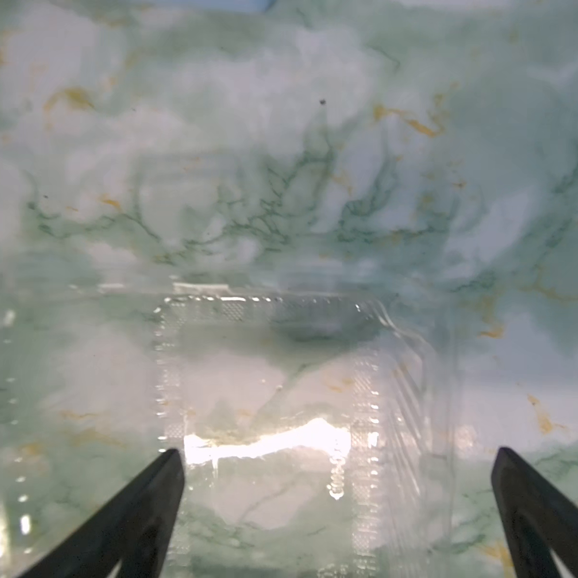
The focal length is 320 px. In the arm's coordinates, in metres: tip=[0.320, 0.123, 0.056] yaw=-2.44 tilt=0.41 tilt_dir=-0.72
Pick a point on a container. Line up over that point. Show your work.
Container: pixel (280, 374)
Going straight down, the gripper lands at: (337, 402)
Offset right in the picture ~ -0.025 m
Offset up in the picture ~ 0.011 m
Picture right, in the arm's axes = (cos(yaw), sin(yaw)) = (cos(-2.44), sin(-2.44)) = (-0.764, -0.645)
Picture up, in the arm's axes = (-sin(yaw), cos(yaw)) = (0.645, -0.764)
Move = offset right * picture right + offset up * picture up = -0.025 * (-0.764, -0.645) + 0.011 * (0.645, -0.764) = (0.026, 0.008) m
Goal = tip + move = (0.320, 0.123) + (0.026, 0.008) = (0.346, 0.131) m
Distance to move = sqrt(0.026**2 + 0.008**2) = 0.027 m
Already lined up (within 0.02 m)? 0.027 >= 0.02, so no
